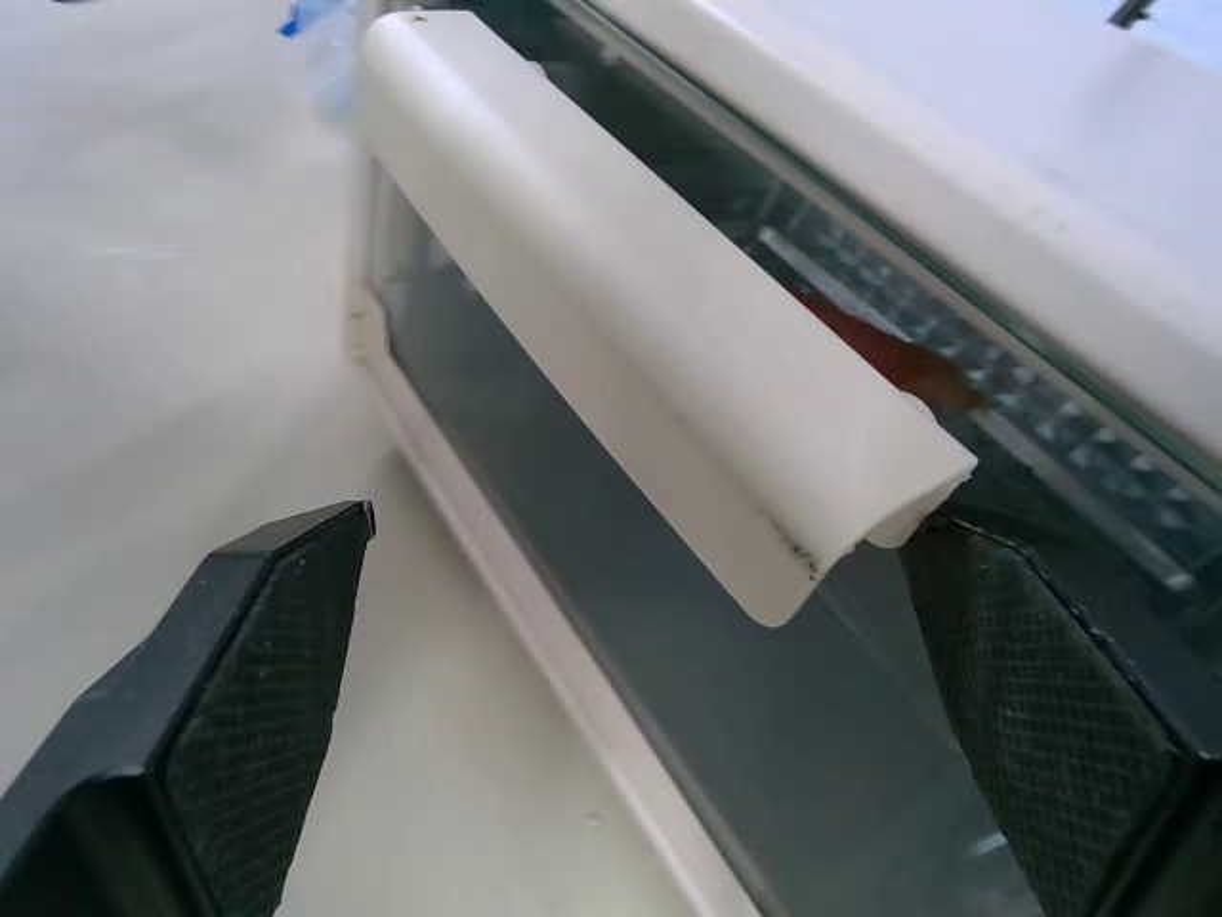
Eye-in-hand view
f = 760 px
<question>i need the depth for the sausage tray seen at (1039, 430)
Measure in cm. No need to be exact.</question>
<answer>9 centimeters</answer>
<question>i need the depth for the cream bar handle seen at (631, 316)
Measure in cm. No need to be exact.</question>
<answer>9 centimeters</answer>
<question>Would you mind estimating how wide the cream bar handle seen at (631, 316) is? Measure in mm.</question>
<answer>31 millimeters</answer>
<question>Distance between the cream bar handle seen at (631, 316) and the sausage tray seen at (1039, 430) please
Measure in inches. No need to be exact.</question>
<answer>2 inches</answer>
